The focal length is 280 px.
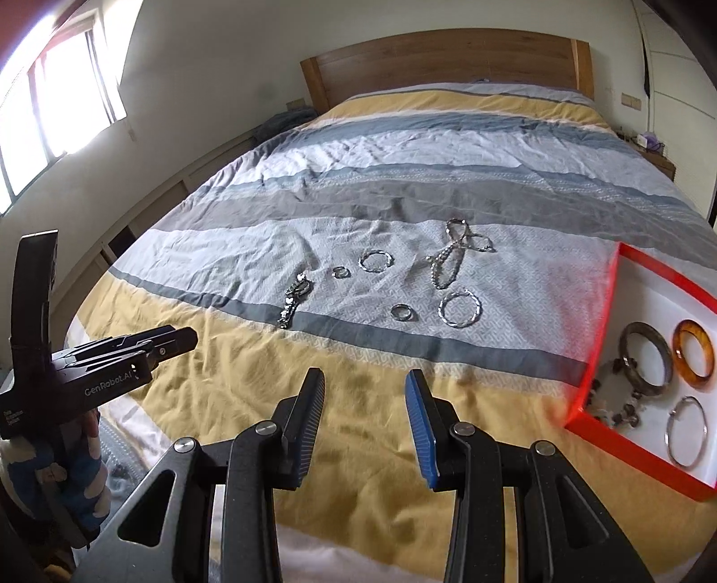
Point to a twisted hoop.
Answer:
(375, 261)

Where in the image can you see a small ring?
[340, 271]

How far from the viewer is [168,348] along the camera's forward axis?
0.160 m

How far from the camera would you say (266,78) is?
58.70 inches

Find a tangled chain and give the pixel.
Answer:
[453, 255]

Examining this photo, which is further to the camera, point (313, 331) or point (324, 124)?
point (324, 124)

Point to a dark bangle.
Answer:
(647,354)

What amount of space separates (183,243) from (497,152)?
76.5cm

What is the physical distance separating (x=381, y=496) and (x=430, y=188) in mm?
436

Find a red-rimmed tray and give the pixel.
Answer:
(633, 299)

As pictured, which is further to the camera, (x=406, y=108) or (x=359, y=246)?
(x=406, y=108)

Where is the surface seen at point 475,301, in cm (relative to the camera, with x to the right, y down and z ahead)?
(10.6, -0.4, 24.9)

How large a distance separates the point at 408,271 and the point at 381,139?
0.664m

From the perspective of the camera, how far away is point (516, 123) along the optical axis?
2.297ft

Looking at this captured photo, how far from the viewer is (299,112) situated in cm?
158.2

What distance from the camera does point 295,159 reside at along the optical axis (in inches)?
31.39

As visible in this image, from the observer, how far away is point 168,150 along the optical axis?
112.0cm

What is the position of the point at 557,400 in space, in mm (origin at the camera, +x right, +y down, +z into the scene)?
(146, 72, 163)

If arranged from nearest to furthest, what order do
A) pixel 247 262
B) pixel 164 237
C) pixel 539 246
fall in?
pixel 539 246 < pixel 247 262 < pixel 164 237

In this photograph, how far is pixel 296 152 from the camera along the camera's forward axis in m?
0.869

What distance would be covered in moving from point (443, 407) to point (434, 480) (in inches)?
1.23

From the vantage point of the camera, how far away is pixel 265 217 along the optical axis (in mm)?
499

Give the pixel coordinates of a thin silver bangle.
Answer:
[688, 430]
